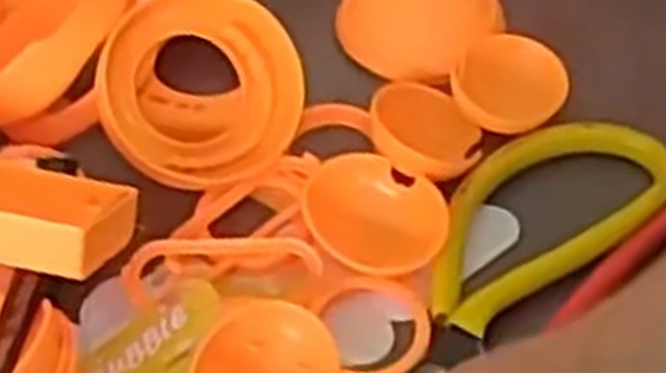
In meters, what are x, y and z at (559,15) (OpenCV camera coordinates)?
(0.077, -0.058, 0.432)

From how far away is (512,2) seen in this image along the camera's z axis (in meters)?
0.433

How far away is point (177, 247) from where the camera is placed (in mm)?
361

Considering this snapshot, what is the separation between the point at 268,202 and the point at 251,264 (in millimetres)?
30

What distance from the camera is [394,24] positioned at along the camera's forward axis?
0.419 metres

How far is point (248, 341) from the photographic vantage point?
0.341 metres

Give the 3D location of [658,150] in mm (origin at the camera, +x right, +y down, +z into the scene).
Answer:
(98, -11, 380)

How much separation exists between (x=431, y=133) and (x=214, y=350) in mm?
98

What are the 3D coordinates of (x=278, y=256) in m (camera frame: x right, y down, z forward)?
(-0.015, 0.019, 0.360)

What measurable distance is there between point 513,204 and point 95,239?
0.130 meters

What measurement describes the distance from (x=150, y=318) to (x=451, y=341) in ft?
0.269

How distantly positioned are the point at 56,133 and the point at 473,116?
123 mm

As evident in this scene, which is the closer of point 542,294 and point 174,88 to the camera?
point 542,294

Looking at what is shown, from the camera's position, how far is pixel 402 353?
1.139 ft

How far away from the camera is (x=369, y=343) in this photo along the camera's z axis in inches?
14.15

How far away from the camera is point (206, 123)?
1.279ft

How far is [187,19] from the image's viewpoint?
0.381m

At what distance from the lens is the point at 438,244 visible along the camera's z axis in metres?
0.358

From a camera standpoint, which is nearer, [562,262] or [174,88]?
[562,262]

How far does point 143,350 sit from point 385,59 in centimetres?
12.7
